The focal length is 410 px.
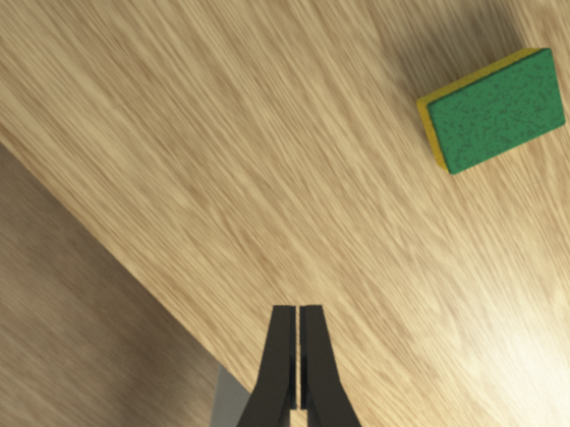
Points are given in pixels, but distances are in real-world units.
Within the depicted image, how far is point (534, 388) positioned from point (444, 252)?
0.199 metres

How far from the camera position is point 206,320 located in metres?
0.366

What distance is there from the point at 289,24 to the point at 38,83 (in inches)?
6.94

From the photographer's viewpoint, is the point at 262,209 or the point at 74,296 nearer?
the point at 262,209

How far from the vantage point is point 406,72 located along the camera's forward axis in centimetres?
29.5

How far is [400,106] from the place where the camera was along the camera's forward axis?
304 millimetres

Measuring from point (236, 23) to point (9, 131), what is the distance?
17.8 centimetres

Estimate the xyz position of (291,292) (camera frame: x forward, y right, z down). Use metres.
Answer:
(0.359, 0.006, 0.069)

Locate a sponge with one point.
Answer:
[493, 110]

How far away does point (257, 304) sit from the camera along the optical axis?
362 mm

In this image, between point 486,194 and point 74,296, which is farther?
point 74,296

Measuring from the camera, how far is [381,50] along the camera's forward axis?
0.950 feet

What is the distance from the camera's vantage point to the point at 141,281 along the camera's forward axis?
350 millimetres

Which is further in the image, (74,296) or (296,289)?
(74,296)

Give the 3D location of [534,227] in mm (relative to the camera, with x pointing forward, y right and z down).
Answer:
(343, 212, 12)

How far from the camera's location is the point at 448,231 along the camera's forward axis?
342 mm

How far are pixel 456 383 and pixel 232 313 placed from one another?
23.7 cm

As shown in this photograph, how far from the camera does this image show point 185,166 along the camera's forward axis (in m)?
0.315
